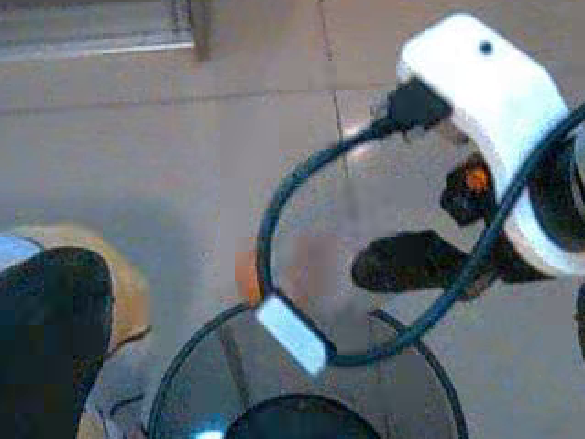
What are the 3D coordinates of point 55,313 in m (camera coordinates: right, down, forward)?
(-0.027, 0.011, 0.085)

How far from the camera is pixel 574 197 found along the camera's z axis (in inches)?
11.02

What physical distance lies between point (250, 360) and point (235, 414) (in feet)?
0.258

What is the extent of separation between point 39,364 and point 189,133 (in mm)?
875

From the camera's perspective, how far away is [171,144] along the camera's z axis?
93.6cm

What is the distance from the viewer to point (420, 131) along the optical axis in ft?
1.005

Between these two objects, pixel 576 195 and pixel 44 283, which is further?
pixel 576 195

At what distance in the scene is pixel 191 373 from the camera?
0.658 meters

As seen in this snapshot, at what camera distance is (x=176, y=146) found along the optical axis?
934 mm

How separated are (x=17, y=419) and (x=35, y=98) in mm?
962

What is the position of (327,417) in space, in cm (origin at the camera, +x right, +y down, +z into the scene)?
(3.5, 20.1, 76.3)

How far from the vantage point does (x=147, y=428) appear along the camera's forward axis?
60.4 centimetres

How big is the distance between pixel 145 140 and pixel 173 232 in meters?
0.130

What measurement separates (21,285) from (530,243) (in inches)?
9.45

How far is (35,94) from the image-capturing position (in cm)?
97.0

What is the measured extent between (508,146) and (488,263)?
0.051 meters

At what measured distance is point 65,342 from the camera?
8.8 cm

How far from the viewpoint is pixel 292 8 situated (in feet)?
3.286

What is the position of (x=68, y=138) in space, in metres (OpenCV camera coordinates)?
(-0.283, -0.101, 0.945)

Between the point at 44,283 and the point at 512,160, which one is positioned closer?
the point at 44,283
